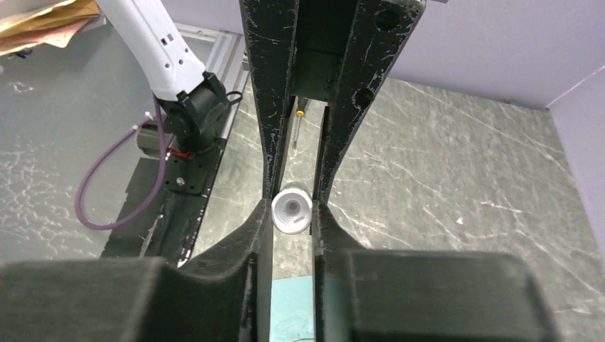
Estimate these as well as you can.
- sensor-to-small white cap at <290, 204> distance: 14.1 cm
- the small white cap at <290, 204> lateral position vs fingertips: left 0.2 cm
